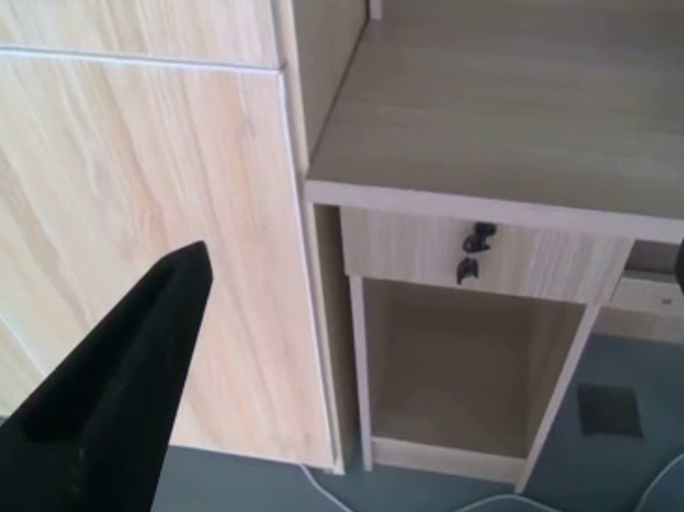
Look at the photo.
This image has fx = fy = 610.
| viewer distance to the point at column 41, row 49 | 543 millimeters. |
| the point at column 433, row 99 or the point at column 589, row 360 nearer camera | The point at column 433, row 99. |
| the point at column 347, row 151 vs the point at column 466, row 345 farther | The point at column 466, row 345. |
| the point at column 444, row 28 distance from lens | 774 millimeters. |
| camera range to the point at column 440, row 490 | 1058 millimeters. |
